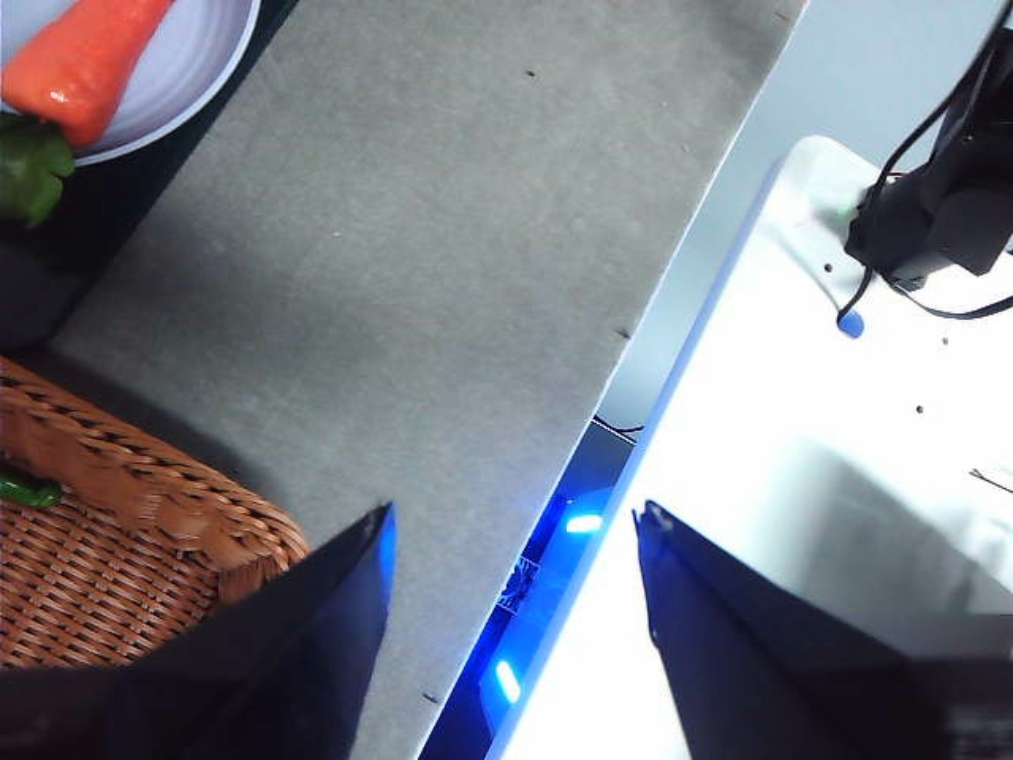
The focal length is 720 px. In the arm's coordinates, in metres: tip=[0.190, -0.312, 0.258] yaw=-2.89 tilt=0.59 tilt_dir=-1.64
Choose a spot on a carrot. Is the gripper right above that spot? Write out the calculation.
Carrot: pixel (68, 78)
Where the gripper would land: (424, 526)
Gap right in the image ≈ -0.168 m
Gap up in the image ≈ 0.204 m
Image right, in the arm's axes = (cos(yaw), sin(yaw)) = (cos(-2.89), sin(-2.89)) = (-0.969, -0.249)
Image up, in the arm's axes = (-sin(yaw), cos(yaw)) = (0.249, -0.969)
Move = gap right * image right + gap up * image up = -0.168 * (-0.969, -0.249) + 0.204 * (0.249, -0.969) = (0.214, -0.156) m
Target = tip + move = (0.190, -0.312) + (0.214, -0.156) = (0.404, -0.468) m
Length of the move = sqrt(0.214^2 + (-0.156)^2) = 0.265 m
Lined up (within 0.02 m)? 0.265 >= 0.02, so no
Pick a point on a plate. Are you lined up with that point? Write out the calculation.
Plate: pixel (201, 38)
Where the gripper would land: (424, 526)
Gap right in the image ≈ -0.120 m
Gap up in the image ≈ 0.252 m
Image right, in the arm's axes = (cos(yaw), sin(yaw)) = (cos(-2.89), sin(-2.89)) = (-0.969, -0.249)
Image up, in the arm's axes = (-sin(yaw), cos(yaw)) = (0.249, -0.969)
Move = gap right * image right + gap up * image up = -0.120 * (-0.969, -0.249) + 0.252 * (0.249, -0.969) = (0.179, -0.214) m
Target = tip + move = (0.190, -0.312) + (0.179, -0.214) = (0.369, -0.526) m
Length of the move = sqrt(0.179^2 + (-0.214)^2) = 0.279 m
Lined up (within 0.02 m)? 0.279 >= 0.02, so no
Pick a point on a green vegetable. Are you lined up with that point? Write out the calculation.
Green vegetable: pixel (37, 159)
Where the gripper would land: (424, 526)
Gap right in the image ≈ -0.179 m
Gap up in the image ≈ 0.165 m
Image right, in the arm's axes = (cos(yaw), sin(yaw)) = (cos(-2.89), sin(-2.89)) = (-0.969, -0.249)
Image up, in the arm's axes = (-sin(yaw), cos(yaw)) = (0.249, -0.969)
Move = gap right * image right + gap up * image up = -0.179 * (-0.969, -0.249) + 0.165 * (0.249, -0.969) = (0.215, -0.115) m
Target = tip + move = (0.190, -0.312) + (0.215, -0.115) = (0.405, -0.427) m
Length of the move = sqrt(0.215^2 + (-0.115)^2) = 0.244 m
Lined up (within 0.02 m)? 0.244 >= 0.02, so no
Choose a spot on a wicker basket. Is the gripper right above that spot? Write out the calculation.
Wicker basket: pixel (152, 539)
Where the gripper would land: (424, 526)
Gap right in the image ≈ -0.125 m
Gap up in the image ≈ -0.003 m
Image right, in the arm's axes = (cos(yaw), sin(yaw)) = (cos(-2.89), sin(-2.89)) = (-0.969, -0.249)
Image up, in the arm's axes = (-sin(yaw), cos(yaw)) = (0.249, -0.969)
Move = gap right * image right + gap up * image up = -0.125 * (-0.969, -0.249) + (-0.003) * (0.249, -0.969) = (0.120, 0.034) m
Target = tip + move = (0.190, -0.312) + (0.120, 0.034) = (0.310, -0.278) m
Length of the move = sqrt(0.120^2 + 0.034^2) = 0.125 m
Lined up (within 0.02 m)? 0.125 >= 0.02, so no
